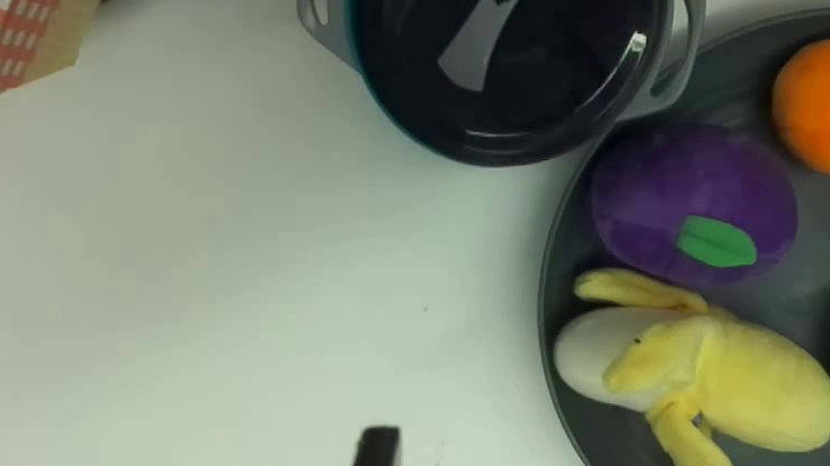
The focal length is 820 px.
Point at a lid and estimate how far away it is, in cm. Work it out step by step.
Position in the image: (527, 50)
Edge pixels: (355, 57), (653, 57)
Apparent span = 653 - 355 = 298 px
Physical span ~ 10.8 cm
Depth = focal length * physical span / apparent span = 820 * 10.8 / 298 = 29.7 cm
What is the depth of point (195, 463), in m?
0.41
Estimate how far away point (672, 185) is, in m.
0.32
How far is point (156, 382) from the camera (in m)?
0.41
